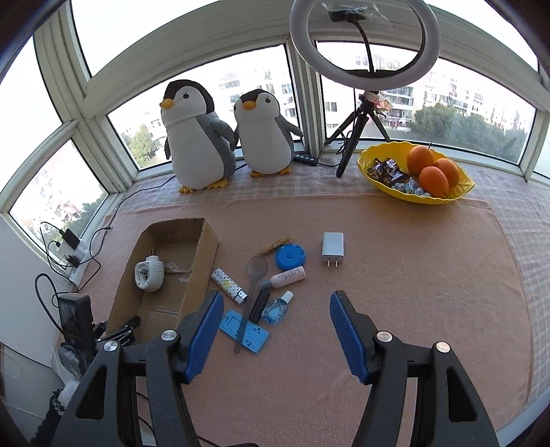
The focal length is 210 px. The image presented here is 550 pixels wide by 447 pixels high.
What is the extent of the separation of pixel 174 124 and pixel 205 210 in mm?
226

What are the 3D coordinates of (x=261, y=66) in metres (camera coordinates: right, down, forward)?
(-0.036, -0.415, 0.387)

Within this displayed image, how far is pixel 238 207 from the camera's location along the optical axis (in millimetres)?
464

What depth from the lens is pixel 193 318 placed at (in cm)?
8.8

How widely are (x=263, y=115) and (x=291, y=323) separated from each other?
0.401 metres

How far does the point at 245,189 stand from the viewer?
0.502 meters

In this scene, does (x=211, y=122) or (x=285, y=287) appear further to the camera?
(x=211, y=122)

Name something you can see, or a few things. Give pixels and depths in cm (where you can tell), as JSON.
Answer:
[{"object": "patterned lighter", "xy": [228, 286], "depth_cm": 33.9}, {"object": "small blue bottle", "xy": [276, 308], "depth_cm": 30.1}, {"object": "ring light", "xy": [364, 37]}, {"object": "white tube bottle", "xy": [285, 276], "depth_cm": 32.2}, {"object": "wooden clip", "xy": [275, 244], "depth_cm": 37.1}, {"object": "yellow bowl", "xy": [443, 197], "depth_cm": 34.1}]

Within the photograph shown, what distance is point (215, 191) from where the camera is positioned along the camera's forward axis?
0.521 m

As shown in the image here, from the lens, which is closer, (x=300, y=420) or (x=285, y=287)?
(x=300, y=420)

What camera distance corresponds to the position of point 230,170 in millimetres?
517

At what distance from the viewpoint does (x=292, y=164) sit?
53.3 centimetres

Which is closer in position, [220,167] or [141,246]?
[141,246]

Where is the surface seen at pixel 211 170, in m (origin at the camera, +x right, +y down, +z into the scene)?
(-0.162, -0.173, 0.496)

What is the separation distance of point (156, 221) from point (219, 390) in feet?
1.436

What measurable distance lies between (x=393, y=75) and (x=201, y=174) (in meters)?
0.491

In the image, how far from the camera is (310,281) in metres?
0.329

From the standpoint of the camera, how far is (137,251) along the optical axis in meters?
0.372
